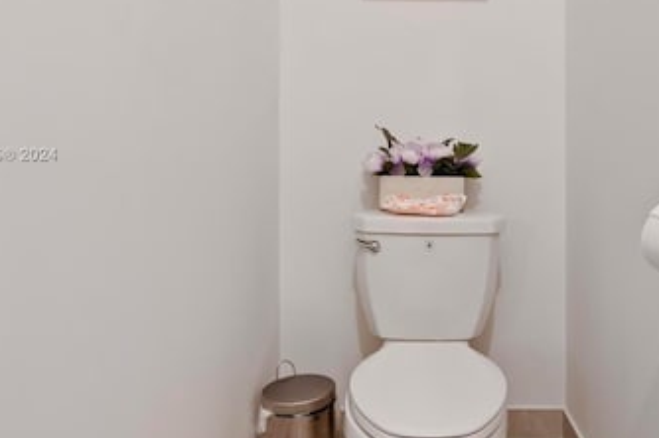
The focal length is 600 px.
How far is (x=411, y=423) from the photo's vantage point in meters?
1.17

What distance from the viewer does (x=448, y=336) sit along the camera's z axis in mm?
1602

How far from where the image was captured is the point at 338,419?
1900 millimetres

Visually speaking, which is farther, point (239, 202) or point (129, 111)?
point (239, 202)

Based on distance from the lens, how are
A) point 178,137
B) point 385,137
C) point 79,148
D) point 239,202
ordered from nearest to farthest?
point 79,148 < point 178,137 < point 239,202 < point 385,137

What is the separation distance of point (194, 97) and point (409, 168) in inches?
26.0

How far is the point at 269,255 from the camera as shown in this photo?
1786 mm

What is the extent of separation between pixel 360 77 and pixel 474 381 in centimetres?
95

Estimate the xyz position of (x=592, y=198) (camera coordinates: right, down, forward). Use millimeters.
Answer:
(688, -52, 1480)

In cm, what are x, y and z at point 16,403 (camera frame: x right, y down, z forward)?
(-35, 21, 80)

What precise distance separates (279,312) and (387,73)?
794 millimetres

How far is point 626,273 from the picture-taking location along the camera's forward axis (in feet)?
4.10

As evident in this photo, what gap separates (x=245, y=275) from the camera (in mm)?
1571

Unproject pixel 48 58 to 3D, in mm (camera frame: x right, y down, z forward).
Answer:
(-347, -207, 816)

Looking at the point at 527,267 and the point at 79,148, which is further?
the point at 527,267

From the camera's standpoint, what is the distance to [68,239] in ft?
2.87

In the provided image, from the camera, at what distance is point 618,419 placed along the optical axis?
4.33 ft

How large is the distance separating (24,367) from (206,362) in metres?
0.55

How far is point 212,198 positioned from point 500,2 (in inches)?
40.8

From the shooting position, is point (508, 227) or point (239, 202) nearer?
point (239, 202)

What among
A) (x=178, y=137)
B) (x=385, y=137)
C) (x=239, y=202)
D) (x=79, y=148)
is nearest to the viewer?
(x=79, y=148)

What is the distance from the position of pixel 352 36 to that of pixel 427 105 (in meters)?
0.31

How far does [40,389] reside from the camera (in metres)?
0.84
